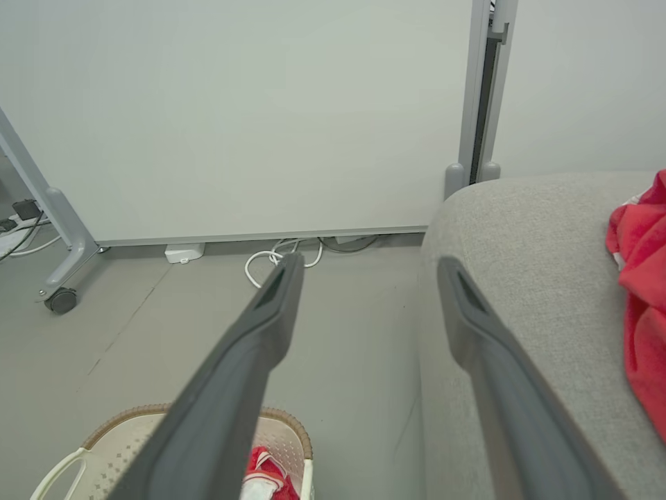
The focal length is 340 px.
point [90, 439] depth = 43.4 cm
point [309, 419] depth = 57.7 cm
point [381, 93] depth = 64.5 cm
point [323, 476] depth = 50.6 cm
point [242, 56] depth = 63.5 cm
